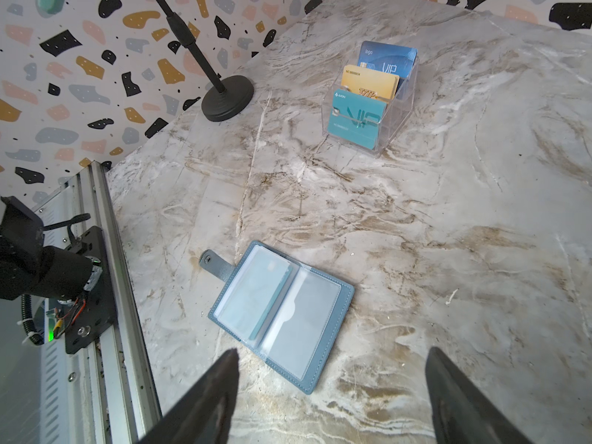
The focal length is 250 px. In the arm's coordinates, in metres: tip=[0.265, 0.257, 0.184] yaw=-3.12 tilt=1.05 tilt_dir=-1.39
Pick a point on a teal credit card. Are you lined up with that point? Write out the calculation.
Teal credit card: pixel (363, 108)
Where the gripper would land, going straight down: (377, 375)
Error right in the image ≈ 0.017 m (measured in the arm's xy plane; from this camera angle, the point appears left of the landing spot)
Error up in the image ≈ 0.290 m
Image right, in the arm's axes = (cos(yaw), sin(yaw)) = (cos(-3.12), sin(-3.12)) = (-1.000, -0.022)
Image up, in the arm's axes = (-sin(yaw), cos(yaw)) = (0.022, -1.000)
Move = error right × image right + error up × image up = 0.017 × (-1.000, -0.022) + 0.290 × (0.022, -1.000) = (-0.011, -0.290) m
New position = tip + move = (0.265, 0.257) + (-0.011, -0.290) = (0.254, -0.033) m
Length of the move = √((-0.011)² + (-0.290)²) = 0.290 m
Lined up (within 0.02 m)? 0.290 ≥ 0.02, so no
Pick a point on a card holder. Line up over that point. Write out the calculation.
Card holder: pixel (282, 304)
Where the gripper would land, going straight down: (377, 375)
Error right in the image ≈ -0.098 m
Error up in the image ≈ 0.065 m
Image right, in the arm's axes = (cos(yaw), sin(yaw)) = (cos(-3.12), sin(-3.12)) = (-1.000, -0.022)
Image up, in the arm's axes = (-sin(yaw), cos(yaw)) = (0.022, -1.000)
Move = error right × image right + error up × image up = -0.098 × (-1.000, -0.022) + 0.065 × (0.022, -1.000) = (0.099, -0.063) m
New position = tip + move = (0.265, 0.257) + (0.099, -0.063) = (0.364, 0.194) m
Length of the move = √(0.099² + (-0.063)²) = 0.117 m
Lined up to begin with (within 0.02 m)? 0.117 ≥ 0.02, so no
